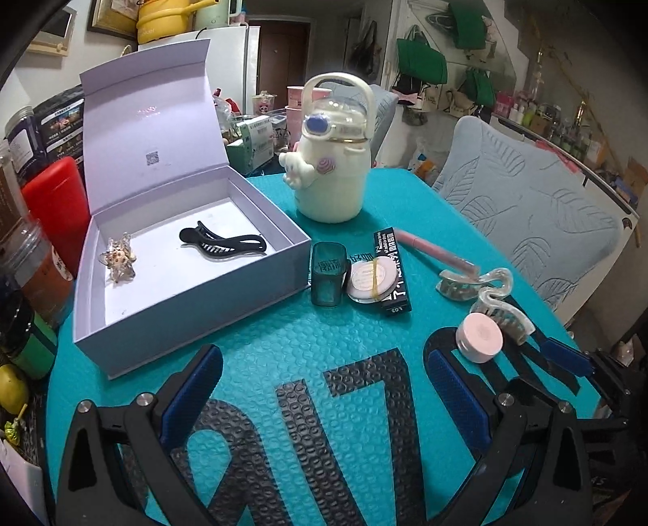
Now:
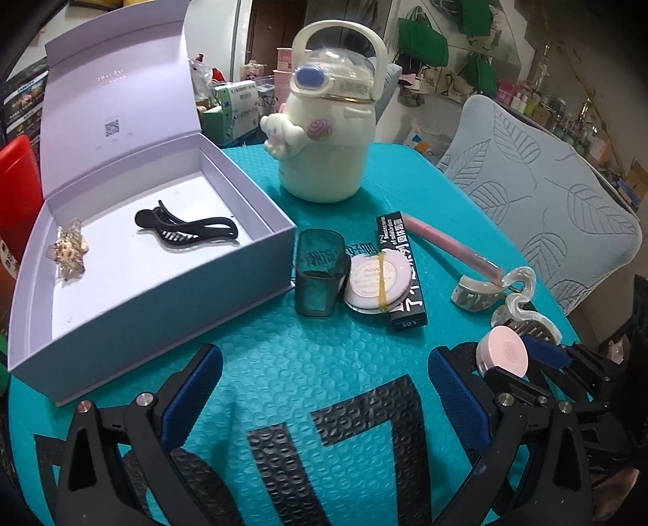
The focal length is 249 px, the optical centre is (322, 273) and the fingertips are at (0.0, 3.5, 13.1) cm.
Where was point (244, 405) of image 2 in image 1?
[273, 367]
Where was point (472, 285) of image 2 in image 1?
[449, 275]
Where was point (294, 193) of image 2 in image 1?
[308, 215]
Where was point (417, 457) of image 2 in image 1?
[406, 410]
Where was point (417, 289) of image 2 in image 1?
[402, 284]
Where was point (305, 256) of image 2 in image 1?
[318, 264]
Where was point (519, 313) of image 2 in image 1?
[489, 301]
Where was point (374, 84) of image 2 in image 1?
[367, 125]
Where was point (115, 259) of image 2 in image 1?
[163, 265]
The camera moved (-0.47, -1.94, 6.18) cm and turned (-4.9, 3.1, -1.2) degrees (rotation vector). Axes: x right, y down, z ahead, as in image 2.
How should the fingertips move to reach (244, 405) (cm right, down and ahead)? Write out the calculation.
Match in image 1: (273, 367)
Lens distortion: too large to triangulate
Depth by eye ≈ 12.4 cm
Right of the camera ≈ -4.5 cm
Down from the camera ≈ 7.6 cm
From the fingertips = (right, down, depth) - fingertips = (-4.5, 7.6, 12.4) - (0.0, 3.5, 13.1) = (-4.5, 4.1, -0.7) cm
Between the fingers? no
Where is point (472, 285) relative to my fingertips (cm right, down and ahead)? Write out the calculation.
Match in image 1: (449, 275)
Lens distortion: too large to triangulate
Depth by eye ≈ 18.2 cm
Right of the camera ≈ 12.6 cm
Down from the camera ≈ 0.9 cm
From the fingertips = (right, down, depth) - fingertips = (12.6, 0.9, 18.2) - (0.0, 3.5, 13.1) = (12.6, -2.6, 5.1) cm
Between the fingers? no
